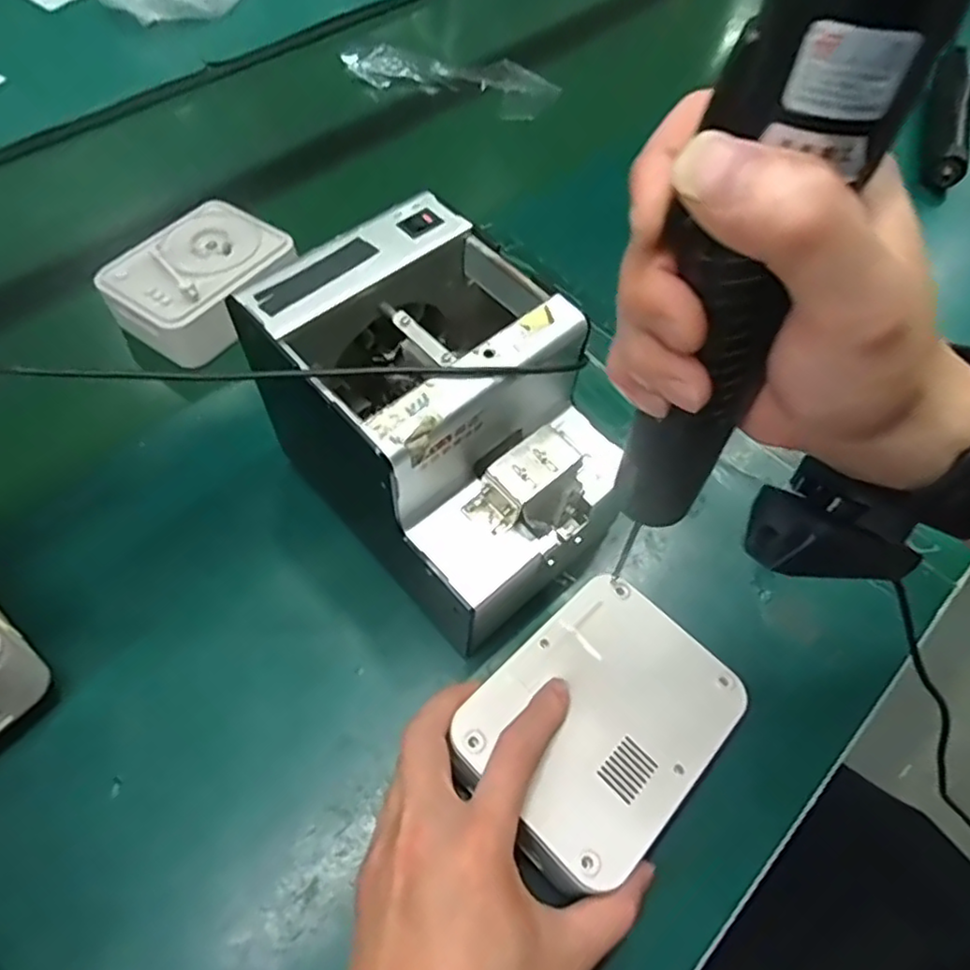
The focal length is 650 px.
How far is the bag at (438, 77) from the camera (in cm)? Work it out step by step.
Endpoints: (341, 53), (556, 101)
True span: about 24.3 cm
Apparent span = sqrt((556 - 341)^2 + (101 - 53)^2) = 220 px
Depth = focal length * true span / apparent span = 650 * 24.3 / 220 = 71.8 cm
